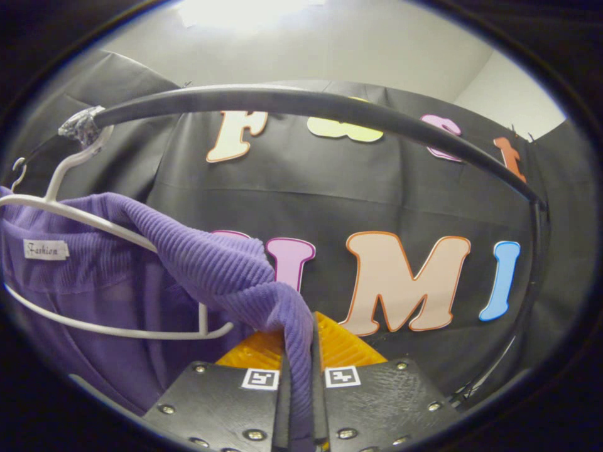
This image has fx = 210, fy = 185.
(1) What's the as-the-crow-flies distance from the purple garment at [197, 257] to the surface at [233, 197] in centimetres? Say it as you would aloud.
Solution: Fifty-one centimetres.
(2) Tell me if the purple garment at [197, 257] is farther away than the surface at [233, 197]. Reply YES or NO.
Solution: NO.
(3) Need depth of the surface at [259, 138] from the camera. Answer in centimetres. Say it as you would aloud.
Solution: Sixty-one centimetres.
(4) At what distance from the camera does the surface at [357, 241] appear in centimetres? Say it as you would aloud.
Solution: Forty-six centimetres.
(5) Identify the one closer to the camera: the surface at [317, 127] or the surface at [342, 285].
Solution: The surface at [342, 285].
(6) Tell me the distance from the viewpoint to the surface at [296, 270]. Answer in centimetres. Say it as you would aloud.
Solution: Fifty centimetres.
(7) Let me check the distance from the surface at [357, 241] to the surface at [259, 138]. Answer in centimetres. Say it as you would aloud.
Solution: Forty-nine centimetres.
